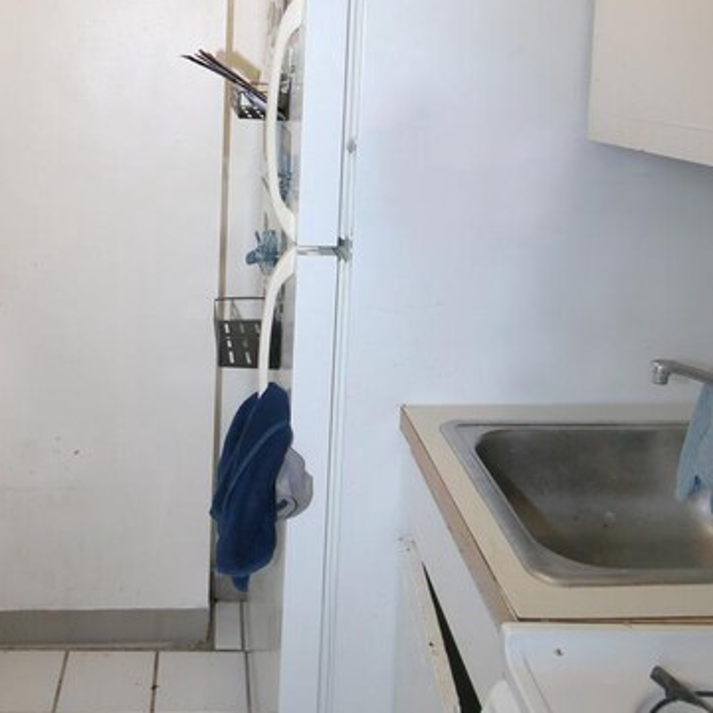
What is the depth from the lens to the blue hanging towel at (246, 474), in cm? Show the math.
Opposite edges: (270, 383), (239, 589)
Physical span parallel to the image plane ≈ 38.2 cm
Span in the image = √((270 − 239)² + (589 − 383)²) = 208 px
Focal length ≈ 1030 px
Depth = focal length × physical span ÷ span in the image = 1030 × 38.2 ÷ 208 = 189.2 cm
